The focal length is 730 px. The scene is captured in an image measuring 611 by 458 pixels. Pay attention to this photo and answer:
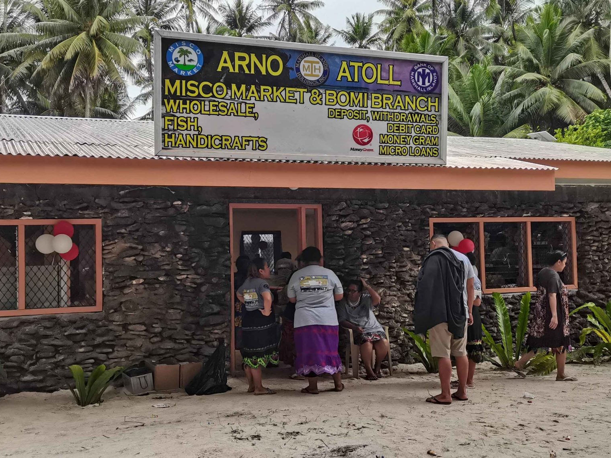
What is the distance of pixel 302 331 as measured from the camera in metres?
6.99

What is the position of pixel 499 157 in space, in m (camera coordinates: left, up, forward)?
(-2.42, 0.90, 9.08)

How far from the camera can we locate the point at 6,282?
7386mm

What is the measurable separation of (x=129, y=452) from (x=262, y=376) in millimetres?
3285

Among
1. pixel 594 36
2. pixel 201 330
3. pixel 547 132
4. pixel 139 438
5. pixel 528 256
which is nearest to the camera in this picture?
pixel 139 438

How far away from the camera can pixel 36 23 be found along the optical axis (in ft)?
103

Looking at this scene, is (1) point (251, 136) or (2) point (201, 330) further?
(2) point (201, 330)

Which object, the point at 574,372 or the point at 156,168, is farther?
the point at 574,372

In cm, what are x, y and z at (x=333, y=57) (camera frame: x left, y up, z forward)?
(-26, 160, 681)

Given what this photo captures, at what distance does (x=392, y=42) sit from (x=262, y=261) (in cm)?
3562

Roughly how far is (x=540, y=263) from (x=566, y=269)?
442 mm

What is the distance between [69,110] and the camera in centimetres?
3248

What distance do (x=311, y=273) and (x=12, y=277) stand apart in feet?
9.97

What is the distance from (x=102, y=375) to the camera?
6763 mm

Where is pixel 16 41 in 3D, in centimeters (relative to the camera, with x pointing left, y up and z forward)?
(1239, 804, 3149)

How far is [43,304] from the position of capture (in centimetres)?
748

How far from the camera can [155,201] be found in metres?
7.67

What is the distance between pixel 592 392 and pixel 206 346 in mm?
3876

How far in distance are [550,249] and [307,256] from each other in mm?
4148

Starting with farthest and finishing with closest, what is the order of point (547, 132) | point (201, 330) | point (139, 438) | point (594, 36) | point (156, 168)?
point (594, 36) > point (547, 132) > point (201, 330) > point (156, 168) > point (139, 438)

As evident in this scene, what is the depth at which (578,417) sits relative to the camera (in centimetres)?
588

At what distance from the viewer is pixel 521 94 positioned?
104 feet

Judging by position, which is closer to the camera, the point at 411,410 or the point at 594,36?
the point at 411,410
